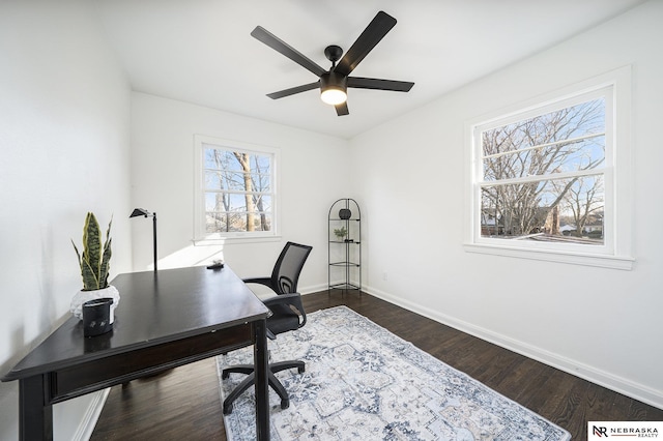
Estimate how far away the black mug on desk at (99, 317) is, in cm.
91.1
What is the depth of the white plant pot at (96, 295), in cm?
100.0
